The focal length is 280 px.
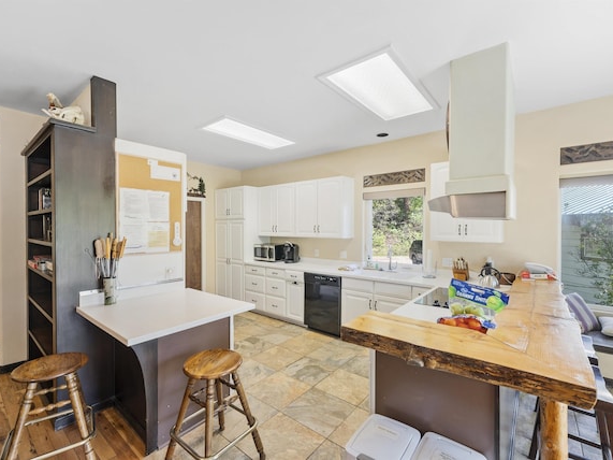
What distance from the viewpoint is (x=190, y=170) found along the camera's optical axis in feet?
16.5

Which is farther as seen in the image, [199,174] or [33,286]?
[199,174]

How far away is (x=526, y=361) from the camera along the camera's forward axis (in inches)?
43.3

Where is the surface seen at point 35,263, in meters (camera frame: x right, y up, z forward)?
(-2.46, -0.31, 2.45)

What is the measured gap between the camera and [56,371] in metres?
1.59

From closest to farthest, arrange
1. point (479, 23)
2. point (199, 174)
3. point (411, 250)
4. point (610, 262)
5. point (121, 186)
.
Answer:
point (479, 23)
point (121, 186)
point (610, 262)
point (411, 250)
point (199, 174)

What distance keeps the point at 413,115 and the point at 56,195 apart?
3.31m

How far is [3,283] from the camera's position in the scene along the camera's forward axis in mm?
2678

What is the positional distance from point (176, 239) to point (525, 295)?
295 centimetres

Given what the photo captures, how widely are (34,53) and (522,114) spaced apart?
14.3 feet

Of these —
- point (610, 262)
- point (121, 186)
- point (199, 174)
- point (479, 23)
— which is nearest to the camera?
point (479, 23)

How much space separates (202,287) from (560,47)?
5443 millimetres

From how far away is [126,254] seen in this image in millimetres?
2356

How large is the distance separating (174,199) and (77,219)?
77 centimetres

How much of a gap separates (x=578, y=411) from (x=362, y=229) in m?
2.78

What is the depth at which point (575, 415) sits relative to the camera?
91.6 inches

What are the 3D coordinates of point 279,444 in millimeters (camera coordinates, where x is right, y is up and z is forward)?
(-192, -1487, 1951)

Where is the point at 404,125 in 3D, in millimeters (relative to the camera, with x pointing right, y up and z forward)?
(1138, 1230, 3366)

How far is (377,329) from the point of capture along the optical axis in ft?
4.52

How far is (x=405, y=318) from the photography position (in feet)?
5.05

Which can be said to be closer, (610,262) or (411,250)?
(610,262)

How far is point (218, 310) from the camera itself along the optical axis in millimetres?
2019
